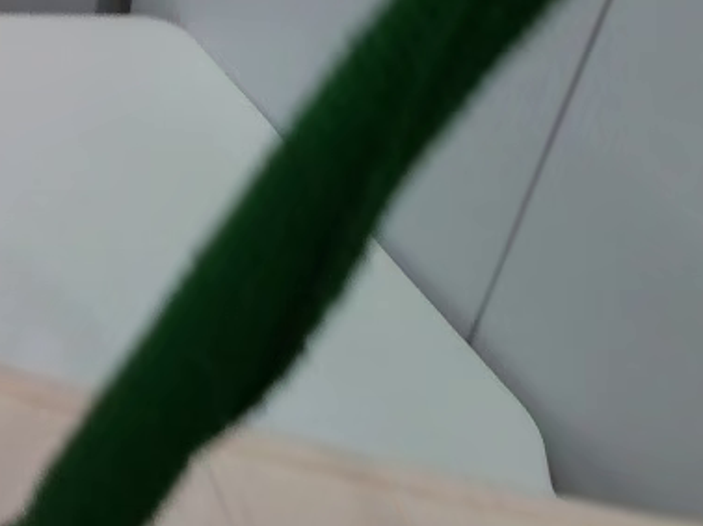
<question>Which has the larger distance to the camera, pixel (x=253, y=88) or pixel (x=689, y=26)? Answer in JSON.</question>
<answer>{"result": "pixel (x=253, y=88)"}</answer>
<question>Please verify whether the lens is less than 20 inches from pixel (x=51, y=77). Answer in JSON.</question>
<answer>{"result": false}</answer>
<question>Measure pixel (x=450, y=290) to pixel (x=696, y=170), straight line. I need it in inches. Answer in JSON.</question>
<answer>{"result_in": 6.0}</answer>
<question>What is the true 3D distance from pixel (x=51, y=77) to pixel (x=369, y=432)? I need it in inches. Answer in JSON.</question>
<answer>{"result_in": 12.1}</answer>
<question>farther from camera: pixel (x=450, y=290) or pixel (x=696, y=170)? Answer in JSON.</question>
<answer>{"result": "pixel (x=450, y=290)"}</answer>
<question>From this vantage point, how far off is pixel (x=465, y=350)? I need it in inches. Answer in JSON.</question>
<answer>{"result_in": 20.7}</answer>
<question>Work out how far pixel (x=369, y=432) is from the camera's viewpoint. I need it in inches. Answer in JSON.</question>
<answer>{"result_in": 18.1}</answer>
